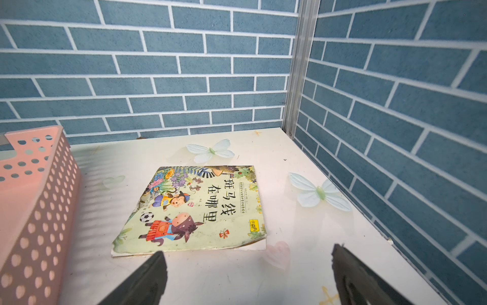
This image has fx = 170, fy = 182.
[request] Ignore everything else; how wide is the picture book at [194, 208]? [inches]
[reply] About 7.5 inches across.
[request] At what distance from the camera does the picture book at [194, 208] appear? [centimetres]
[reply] About 25.8 centimetres from the camera.
